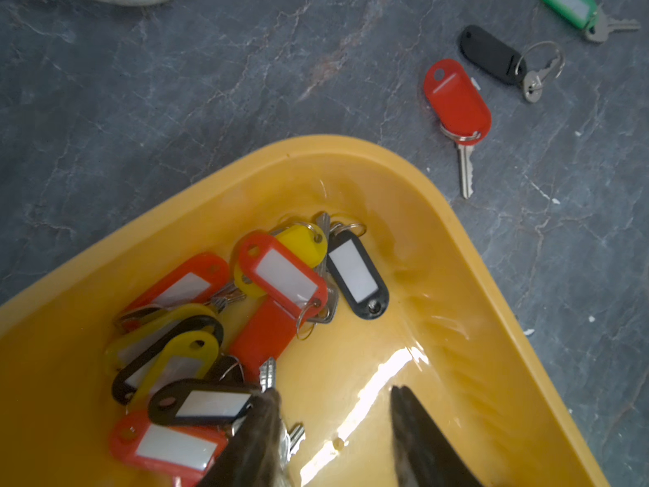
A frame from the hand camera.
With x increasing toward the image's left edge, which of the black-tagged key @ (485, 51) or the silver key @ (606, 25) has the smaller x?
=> the silver key
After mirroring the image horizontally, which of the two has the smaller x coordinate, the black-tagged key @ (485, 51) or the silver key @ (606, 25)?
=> the silver key
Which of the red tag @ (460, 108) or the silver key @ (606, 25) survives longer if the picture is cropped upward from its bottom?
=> the silver key
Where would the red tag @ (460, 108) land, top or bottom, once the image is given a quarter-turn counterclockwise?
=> top
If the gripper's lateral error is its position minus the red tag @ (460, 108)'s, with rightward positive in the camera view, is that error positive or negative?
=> negative
